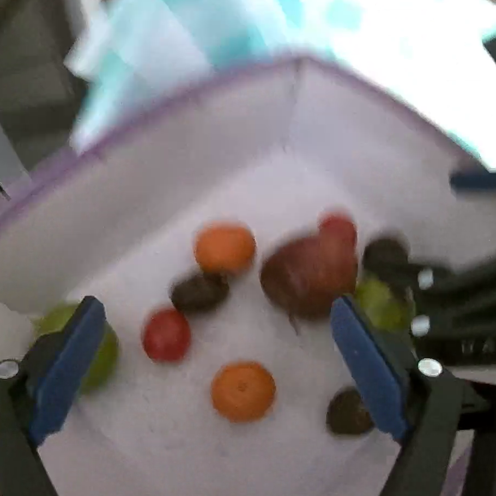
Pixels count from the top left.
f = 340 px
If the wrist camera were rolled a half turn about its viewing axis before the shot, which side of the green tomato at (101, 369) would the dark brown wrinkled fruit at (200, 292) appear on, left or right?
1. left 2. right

1

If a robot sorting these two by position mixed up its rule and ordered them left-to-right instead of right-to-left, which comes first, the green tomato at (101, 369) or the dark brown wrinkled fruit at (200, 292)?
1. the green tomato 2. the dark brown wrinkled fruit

1

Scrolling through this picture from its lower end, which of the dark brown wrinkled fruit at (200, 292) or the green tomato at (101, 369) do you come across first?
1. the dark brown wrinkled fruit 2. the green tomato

2

